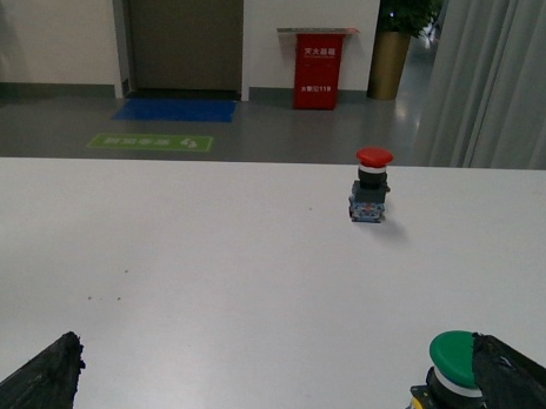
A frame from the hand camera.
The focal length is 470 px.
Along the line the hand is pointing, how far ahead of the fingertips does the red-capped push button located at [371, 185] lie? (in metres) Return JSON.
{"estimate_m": 0.381}
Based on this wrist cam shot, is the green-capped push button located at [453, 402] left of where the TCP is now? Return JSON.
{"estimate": false}
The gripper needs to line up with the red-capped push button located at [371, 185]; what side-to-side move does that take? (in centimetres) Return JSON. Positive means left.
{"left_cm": -13.8}
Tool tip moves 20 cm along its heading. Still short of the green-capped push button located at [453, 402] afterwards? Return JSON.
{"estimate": false}
